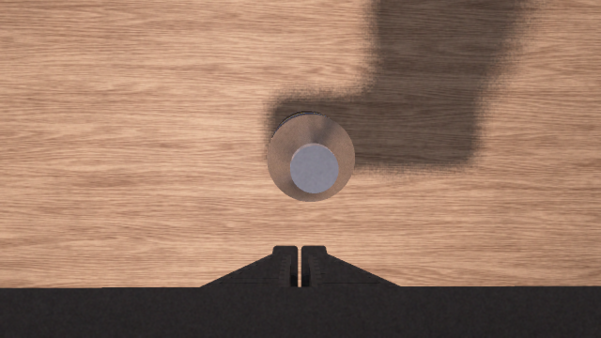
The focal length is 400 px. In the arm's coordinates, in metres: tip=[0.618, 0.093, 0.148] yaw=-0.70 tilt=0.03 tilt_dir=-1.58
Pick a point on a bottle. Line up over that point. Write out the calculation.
Bottle: at (310, 159)
Going straight down, the gripper lands at: (295, 185)
Gap right in the image: about 0.009 m
Gap up in the image: about 0.022 m
Image right, in the arm's axes = (cos(yaw), sin(yaw)) = (cos(-0.70), sin(-0.70)) = (0.765, -0.644)
Image up, in the arm's axes = (-sin(yaw), cos(yaw)) = (0.644, 0.765)
Move = gap right * image right + gap up * image up = 0.009 * (0.765, -0.644) + 0.022 * (0.644, 0.765) = (0.021, 0.011) m
New position = tip + move = (0.618, 0.093) + (0.021, 0.011) = (0.639, 0.104) m
Distance to move = sqrt(0.021^2 + 0.011^2) = 0.024 m
Lined up already (within 0.02 m)? 0.024 >= 0.02, so no
